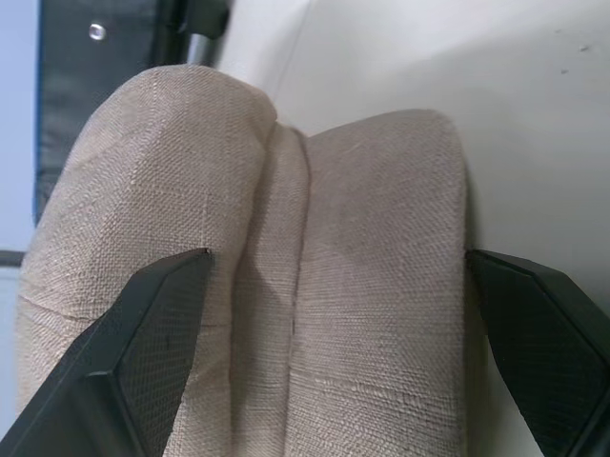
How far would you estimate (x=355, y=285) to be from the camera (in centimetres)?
10.3

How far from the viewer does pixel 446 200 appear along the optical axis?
10.0 centimetres

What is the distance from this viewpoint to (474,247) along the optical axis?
10.3 centimetres

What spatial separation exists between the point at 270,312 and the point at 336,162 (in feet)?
0.181

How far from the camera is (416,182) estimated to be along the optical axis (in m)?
0.104

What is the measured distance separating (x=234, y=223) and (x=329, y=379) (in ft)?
0.175

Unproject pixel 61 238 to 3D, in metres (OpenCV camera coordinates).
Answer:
(-0.069, 0.003, 0.105)

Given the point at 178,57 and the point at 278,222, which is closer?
the point at 278,222

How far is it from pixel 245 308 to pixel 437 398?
6.3 centimetres

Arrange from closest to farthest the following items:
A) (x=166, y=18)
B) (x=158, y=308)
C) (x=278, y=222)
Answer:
1. (x=158, y=308)
2. (x=278, y=222)
3. (x=166, y=18)

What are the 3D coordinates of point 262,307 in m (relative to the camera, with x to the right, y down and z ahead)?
(-0.014, 0.025, 0.121)

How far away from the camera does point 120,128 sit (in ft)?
0.386

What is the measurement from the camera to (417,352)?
86 mm

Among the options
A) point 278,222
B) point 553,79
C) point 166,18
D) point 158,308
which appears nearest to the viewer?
point 158,308

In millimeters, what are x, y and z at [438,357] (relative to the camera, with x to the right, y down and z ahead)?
(30, 29, 85)

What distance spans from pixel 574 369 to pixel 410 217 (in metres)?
0.048

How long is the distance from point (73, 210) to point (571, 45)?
0.147m

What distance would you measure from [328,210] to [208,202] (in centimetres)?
3.7

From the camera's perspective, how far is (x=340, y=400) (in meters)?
0.097

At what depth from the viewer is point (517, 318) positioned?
7.9 centimetres

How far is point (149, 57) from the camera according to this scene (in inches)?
14.47

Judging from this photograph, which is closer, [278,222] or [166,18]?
[278,222]
